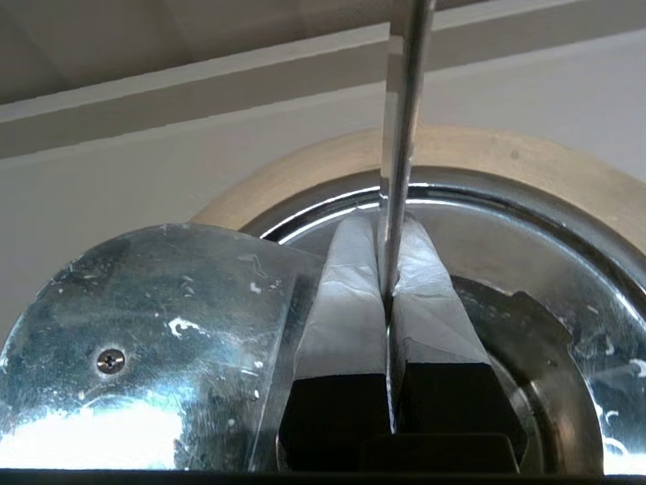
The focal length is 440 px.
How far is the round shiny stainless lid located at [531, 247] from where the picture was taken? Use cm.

Roughly 20 cm.

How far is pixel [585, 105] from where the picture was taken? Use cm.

Roughly 23 cm.

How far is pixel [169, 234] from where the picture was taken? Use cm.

Roughly 15 cm.

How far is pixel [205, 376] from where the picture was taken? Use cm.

Roughly 14 cm.

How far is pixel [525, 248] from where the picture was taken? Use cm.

Roughly 20 cm.

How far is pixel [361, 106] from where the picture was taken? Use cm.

Roughly 25 cm.

